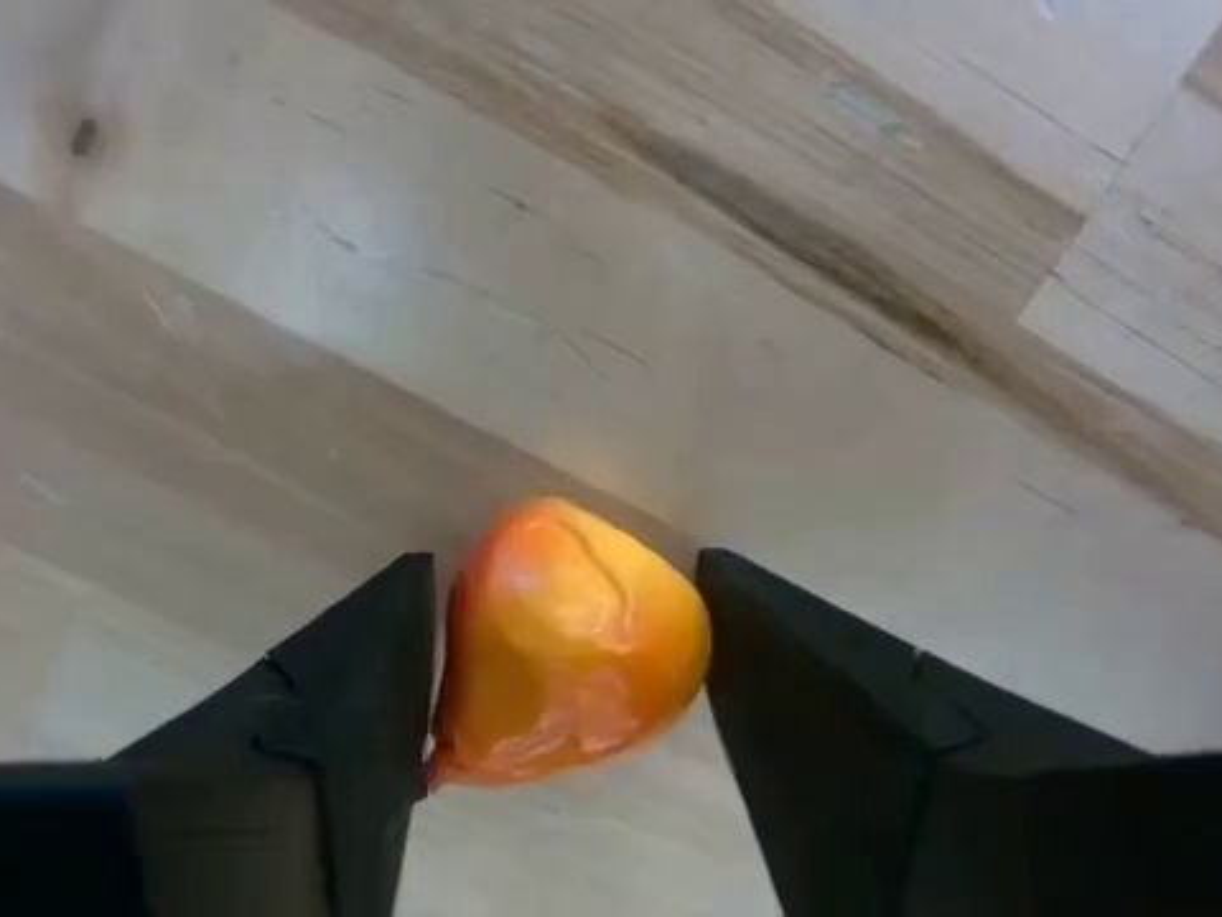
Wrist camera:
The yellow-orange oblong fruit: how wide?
about 2.8 centimeters
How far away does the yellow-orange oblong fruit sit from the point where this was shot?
about 8.6 centimeters
